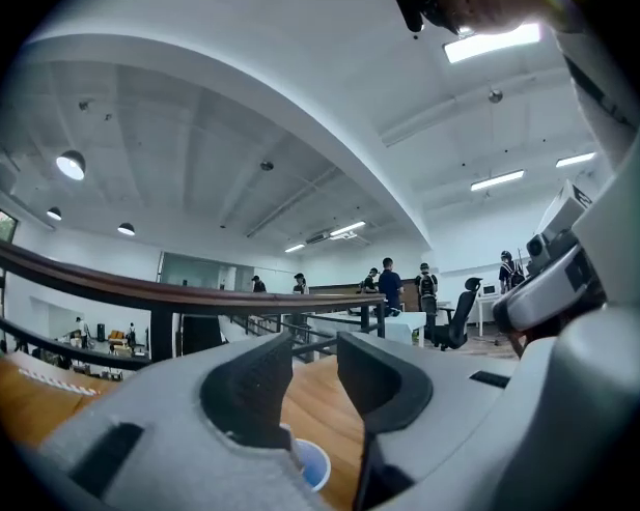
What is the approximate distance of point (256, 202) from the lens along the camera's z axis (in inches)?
173.25

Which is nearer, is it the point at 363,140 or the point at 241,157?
the point at 363,140

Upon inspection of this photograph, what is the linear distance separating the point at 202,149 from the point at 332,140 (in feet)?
10.30

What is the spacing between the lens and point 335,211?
15.464ft

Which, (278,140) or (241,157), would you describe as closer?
(278,140)

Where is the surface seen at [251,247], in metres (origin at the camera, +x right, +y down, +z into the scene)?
(-2.803, -0.345, 6.088)

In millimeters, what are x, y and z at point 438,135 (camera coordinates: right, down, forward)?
(2212, -2244, 2090)

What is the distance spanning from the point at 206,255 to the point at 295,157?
15.597 ft

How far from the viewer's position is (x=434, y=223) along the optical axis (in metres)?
4.04

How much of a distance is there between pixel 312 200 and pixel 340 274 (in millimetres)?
3097

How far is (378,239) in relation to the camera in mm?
5334

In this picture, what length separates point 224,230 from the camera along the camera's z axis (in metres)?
5.59

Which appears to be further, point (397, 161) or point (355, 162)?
point (397, 161)

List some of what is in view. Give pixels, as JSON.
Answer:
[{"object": "pale blue cup", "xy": [316, 467]}]

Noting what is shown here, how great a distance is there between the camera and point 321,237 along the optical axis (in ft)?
17.10

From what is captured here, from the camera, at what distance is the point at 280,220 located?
5172 mm

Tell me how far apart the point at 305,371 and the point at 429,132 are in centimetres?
371.5

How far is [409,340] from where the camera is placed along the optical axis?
3.638ft
